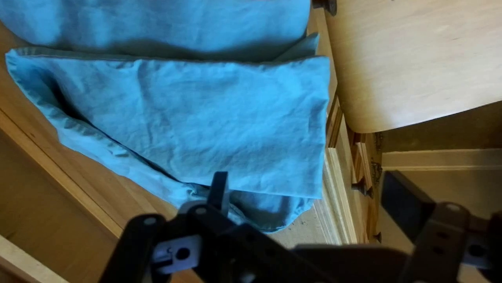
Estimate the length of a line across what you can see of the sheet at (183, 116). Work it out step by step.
Physical size ~ 25.9 cm
Opposite edges: (44, 116), (326, 116)
Size in the image = 326 - 44 = 282 px
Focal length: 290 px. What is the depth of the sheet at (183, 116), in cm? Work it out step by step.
Depth = focal length * physical size / size in the image = 290 * 25.9 / 282 = 26.6 cm
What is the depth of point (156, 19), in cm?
21.6
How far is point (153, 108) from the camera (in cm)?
26.3
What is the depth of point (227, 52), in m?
0.224
